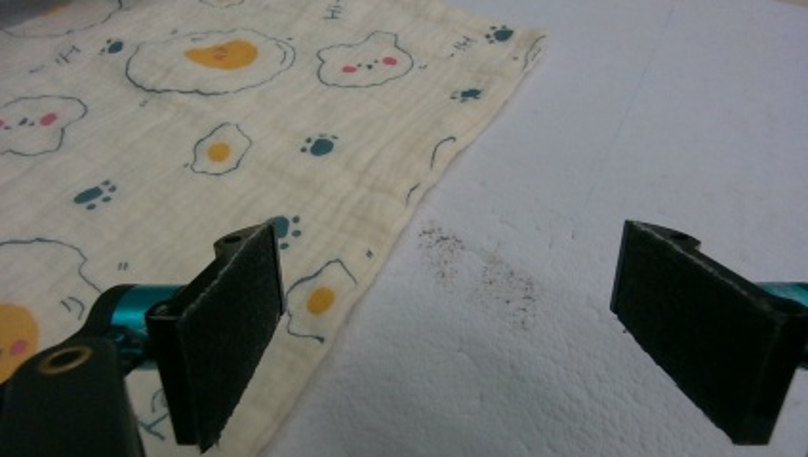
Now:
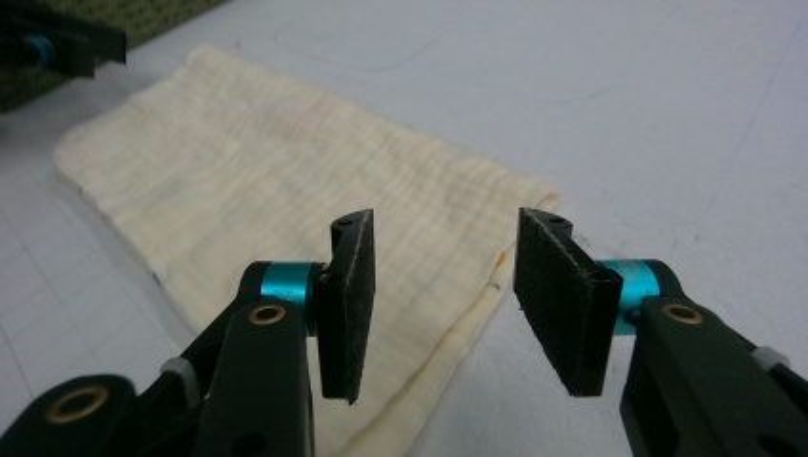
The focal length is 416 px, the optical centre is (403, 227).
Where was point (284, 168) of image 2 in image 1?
[109, 155]
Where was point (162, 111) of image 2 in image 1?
out of view
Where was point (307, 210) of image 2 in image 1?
[133, 210]
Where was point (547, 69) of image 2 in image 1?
[433, 44]
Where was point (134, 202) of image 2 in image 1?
out of view
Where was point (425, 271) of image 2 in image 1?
hidden
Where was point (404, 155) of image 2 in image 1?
[263, 140]
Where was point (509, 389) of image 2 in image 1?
[363, 430]
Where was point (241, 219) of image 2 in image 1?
[38, 224]
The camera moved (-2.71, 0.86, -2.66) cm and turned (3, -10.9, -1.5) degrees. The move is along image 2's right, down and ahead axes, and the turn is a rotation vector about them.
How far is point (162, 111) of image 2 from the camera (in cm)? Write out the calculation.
Match in image 1: out of view, so can't triangulate
Depth by eye ≈ 29.9 cm
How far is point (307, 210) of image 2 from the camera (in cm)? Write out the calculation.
Match in image 1: (133, 210)
Lens distortion: small
Corrected for the turn = (133, 210) rotated by (-3, 10.9, 1.5) degrees = (235, 227)
Disparity in x = 235 − 307 = -72 px
Pixels from centre = 235 − 403 = -168 px
Depth = (focal length × move right − pixels from centre × move ahead) / disparity = (416 × (-2.71) − (-168) × (-2.66)) / (-72) = (-1127.36 − 446.88) / (-72) = -1574.24 / (-72) = 21.9 cm
